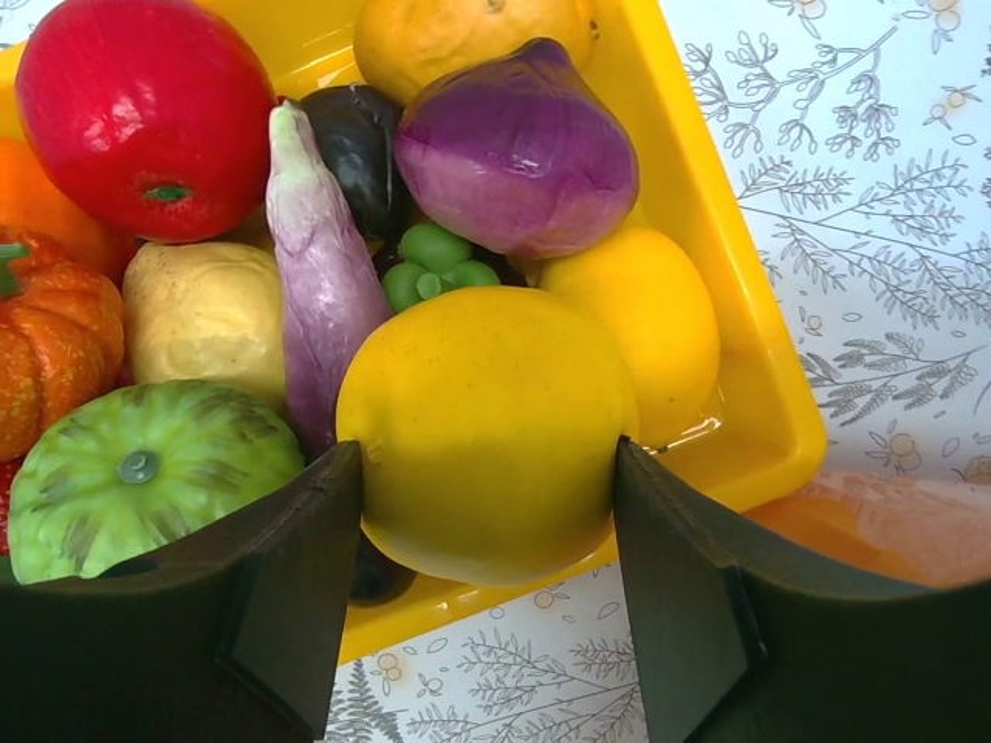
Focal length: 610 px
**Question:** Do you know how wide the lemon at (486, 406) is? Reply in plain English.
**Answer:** That'd be about 7 centimetres.

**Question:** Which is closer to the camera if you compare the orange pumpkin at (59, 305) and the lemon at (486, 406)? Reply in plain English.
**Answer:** The lemon sits closer.

